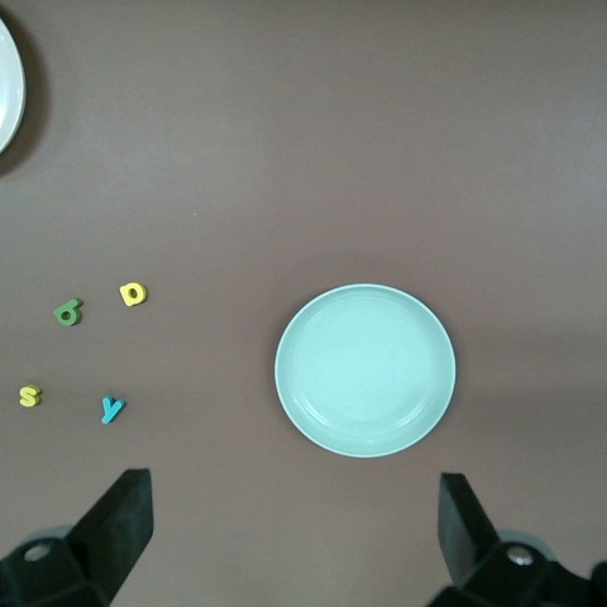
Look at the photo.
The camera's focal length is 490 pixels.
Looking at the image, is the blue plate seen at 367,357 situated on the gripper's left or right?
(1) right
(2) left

1

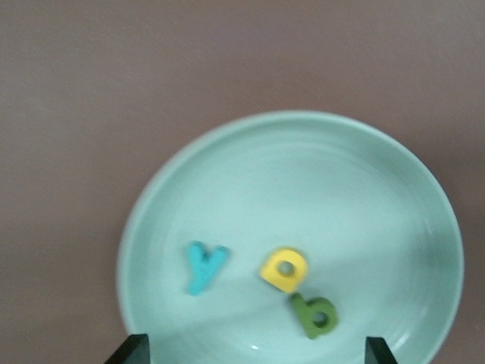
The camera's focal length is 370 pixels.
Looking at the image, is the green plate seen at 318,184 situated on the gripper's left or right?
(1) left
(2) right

2

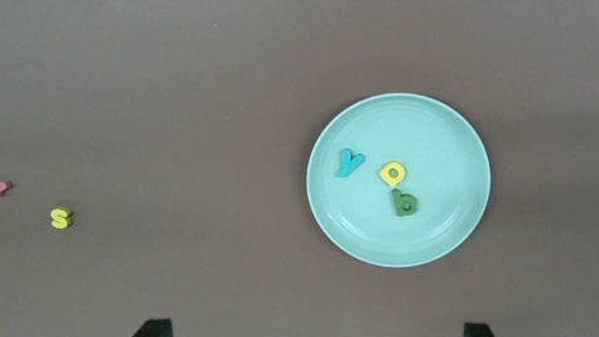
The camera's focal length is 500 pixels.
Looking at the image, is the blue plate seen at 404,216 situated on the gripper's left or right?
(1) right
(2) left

1

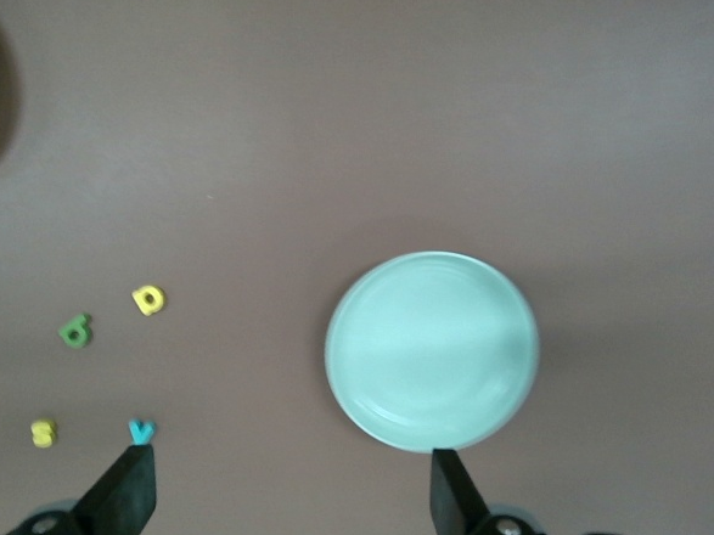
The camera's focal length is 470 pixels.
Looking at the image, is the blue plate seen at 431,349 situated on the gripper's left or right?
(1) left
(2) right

2

